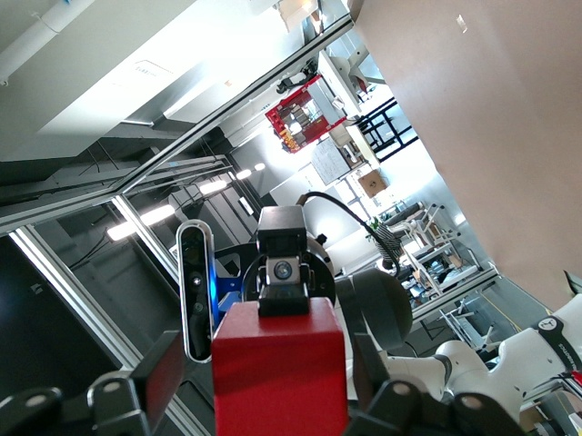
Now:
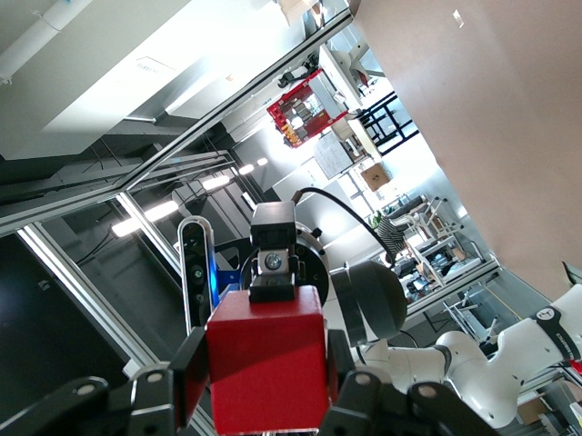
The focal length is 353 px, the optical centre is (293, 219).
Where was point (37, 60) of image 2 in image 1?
[35, 61]
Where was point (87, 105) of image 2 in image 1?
[85, 108]
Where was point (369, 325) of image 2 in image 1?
[374, 335]
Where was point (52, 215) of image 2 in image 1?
[45, 218]
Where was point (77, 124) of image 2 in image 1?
[74, 127]
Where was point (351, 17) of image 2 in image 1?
[351, 23]
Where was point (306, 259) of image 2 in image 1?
[314, 267]
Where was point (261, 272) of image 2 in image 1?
[270, 282]
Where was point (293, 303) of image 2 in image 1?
[307, 317]
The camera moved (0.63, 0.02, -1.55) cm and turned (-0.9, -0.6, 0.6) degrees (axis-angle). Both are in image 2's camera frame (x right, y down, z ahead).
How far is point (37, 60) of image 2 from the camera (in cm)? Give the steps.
Match in image 1: (35, 61)
Lens distortion: small
With the camera's turn undone = (35, 61) rotated by (0.9, 0.6, -0.6) degrees = (37, 58)
Parallax in y = 58 - 60 = -2 px, too small to triangulate
Depth by eye ≈ 247.4 cm
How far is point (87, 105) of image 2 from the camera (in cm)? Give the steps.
Match in image 1: (85, 108)
Lens distortion: small
With the camera's turn undone = (85, 108) rotated by (0.9, 0.6, -0.6) degrees = (88, 105)
Parallax in x = 88 - 87 = 1 px, too small to triangulate
Depth by eye ≈ 280.8 cm
